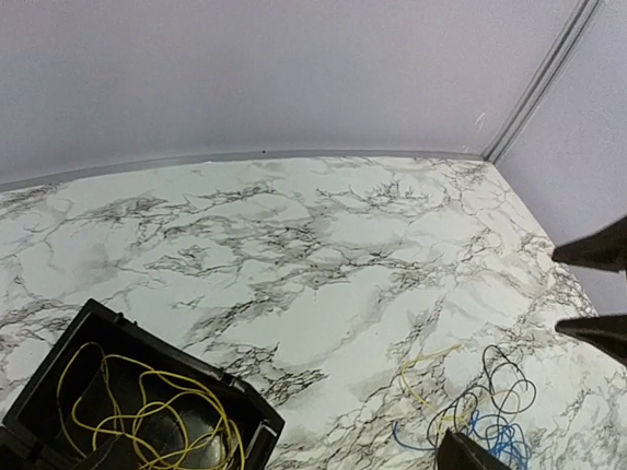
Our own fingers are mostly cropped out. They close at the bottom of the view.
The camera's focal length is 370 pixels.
Prompt: what is distance of the black tray seen at <32, 437> to the camera
Give it in m.
Response: About 0.190 m.

Prompt: Measure the sideways offset of the black tray seen at <32, 437> from the jaws. Give it in m.
Response: 0.169 m left.

Prompt: Looking through the gripper camera, what's the vertical distance between the gripper's aim line and the black tray seen at <32, 437>? Give it in m.
Response: 0.094 m down.

